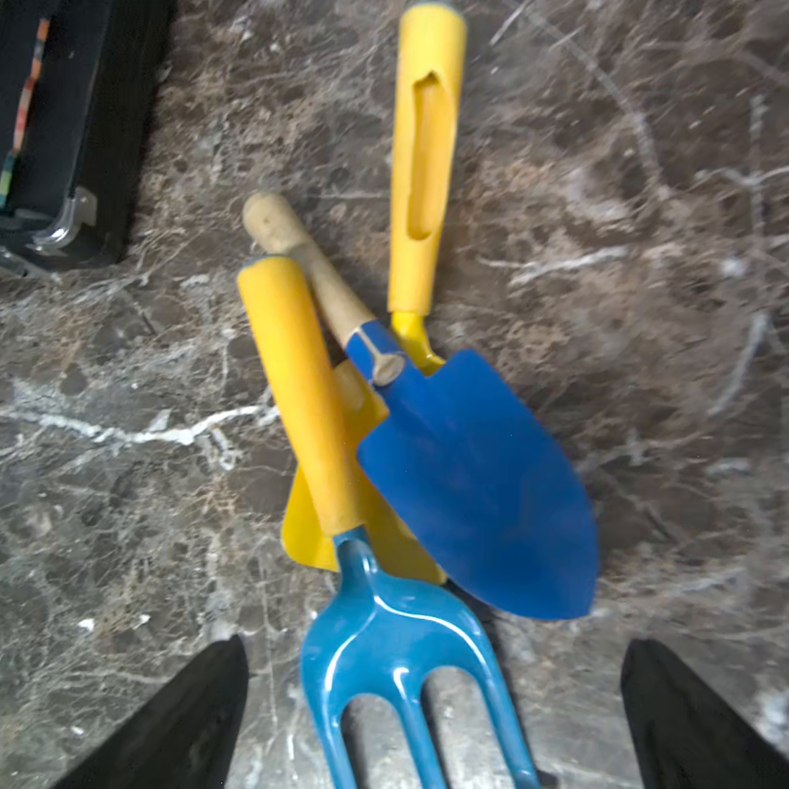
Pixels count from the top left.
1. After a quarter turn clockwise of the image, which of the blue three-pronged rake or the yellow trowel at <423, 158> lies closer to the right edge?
The yellow trowel.
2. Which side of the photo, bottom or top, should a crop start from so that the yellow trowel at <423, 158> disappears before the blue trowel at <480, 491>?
Top.
